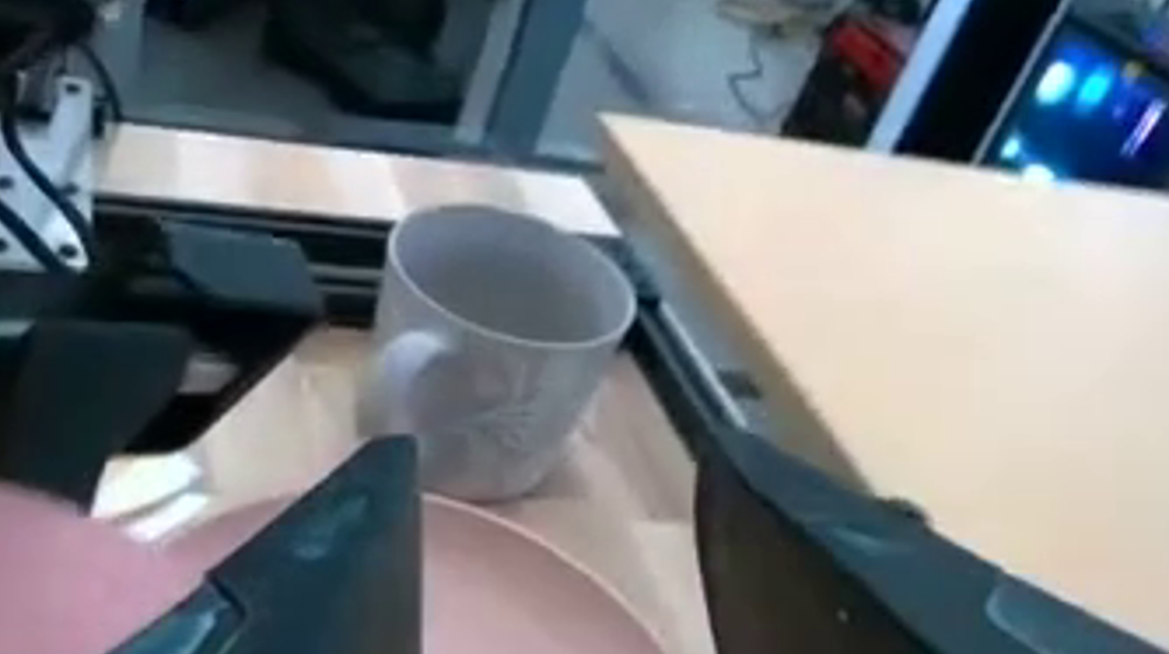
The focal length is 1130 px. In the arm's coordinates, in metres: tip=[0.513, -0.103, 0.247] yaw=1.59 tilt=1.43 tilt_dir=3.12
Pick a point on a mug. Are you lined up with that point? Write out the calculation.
Mug: pixel (495, 344)
Going straight down, the gripper lands: below the image
Error right in the image ≈ 0.050 m
Error up in the image ≈ 0.283 m
Image right, in the arm's axes = (cos(yaw), sin(yaw)) = (cos(1.59), sin(1.59)) = (-0.019, 1.000)
Image up, in the arm's axes = (-sin(yaw), cos(yaw)) = (-1.000, -0.019)
Move = error right × image right + error up × image up = 0.050 × (-0.019, 1.000) + 0.283 × (-1.000, -0.019) = (-0.284, 0.045) m
Target = tip + move = (0.513, -0.103) + (-0.284, 0.045) = (0.229, -0.058) m
Length of the move = √((-0.284)² + 0.045²) = 0.288 m
Lined up (within 0.02 m)? 0.288 ≥ 0.02, so no
